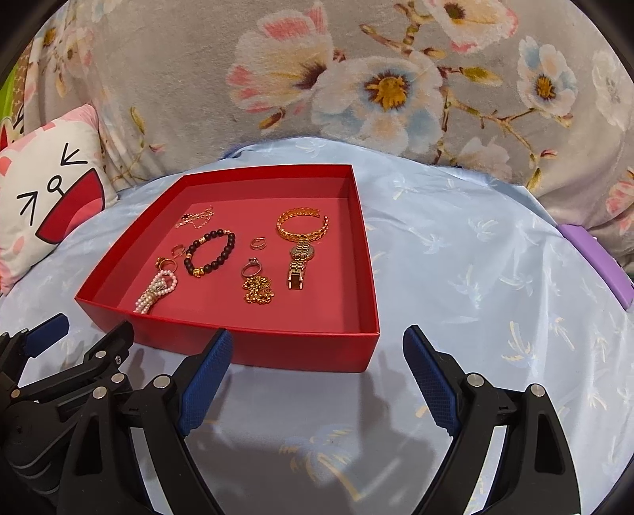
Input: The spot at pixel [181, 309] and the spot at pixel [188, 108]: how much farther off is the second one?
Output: Approximately 142 mm.
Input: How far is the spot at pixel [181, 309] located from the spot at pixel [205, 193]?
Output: Approximately 200 mm.
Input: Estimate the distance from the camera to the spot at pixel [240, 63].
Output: Approximately 272 mm.
